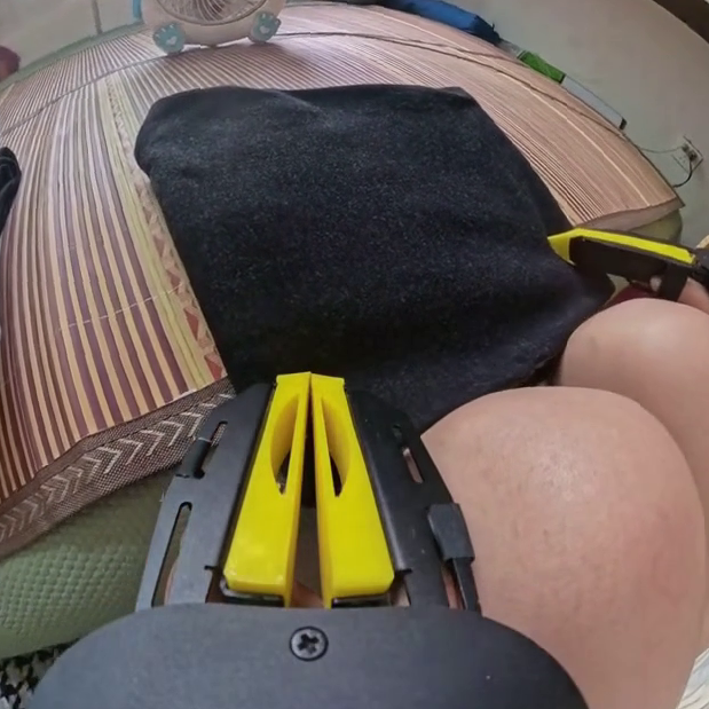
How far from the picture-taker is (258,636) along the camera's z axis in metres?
0.04

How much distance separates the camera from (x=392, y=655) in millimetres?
39

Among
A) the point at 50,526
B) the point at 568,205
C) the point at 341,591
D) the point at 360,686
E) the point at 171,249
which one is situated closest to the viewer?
the point at 360,686

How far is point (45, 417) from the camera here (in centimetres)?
15.1

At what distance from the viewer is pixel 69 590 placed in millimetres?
130

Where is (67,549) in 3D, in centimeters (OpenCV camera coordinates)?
(-19.5, 12.8, 13.6)

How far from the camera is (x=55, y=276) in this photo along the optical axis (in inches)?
7.59

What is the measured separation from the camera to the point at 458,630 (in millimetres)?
43

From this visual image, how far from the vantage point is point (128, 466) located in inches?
6.17

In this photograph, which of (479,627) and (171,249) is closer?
(479,627)

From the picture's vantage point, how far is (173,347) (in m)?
0.20

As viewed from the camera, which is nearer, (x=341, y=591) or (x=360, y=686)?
(x=360, y=686)

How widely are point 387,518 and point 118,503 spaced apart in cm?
18.7

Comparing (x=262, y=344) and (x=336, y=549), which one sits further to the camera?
(x=262, y=344)

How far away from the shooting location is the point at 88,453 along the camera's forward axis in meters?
0.15

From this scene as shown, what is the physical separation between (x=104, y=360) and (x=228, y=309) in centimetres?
9.6

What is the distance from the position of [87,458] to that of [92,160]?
0.34 meters

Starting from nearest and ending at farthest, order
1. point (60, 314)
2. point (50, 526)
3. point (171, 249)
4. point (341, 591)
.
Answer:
point (341, 591), point (50, 526), point (60, 314), point (171, 249)

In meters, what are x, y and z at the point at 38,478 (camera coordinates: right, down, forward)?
(-0.209, 0.076, 0.136)

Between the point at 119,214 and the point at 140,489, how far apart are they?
0.792 ft

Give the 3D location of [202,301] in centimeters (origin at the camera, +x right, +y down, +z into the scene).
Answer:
(-10.7, -4.0, 21.2)

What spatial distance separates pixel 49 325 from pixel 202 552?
9.51 inches
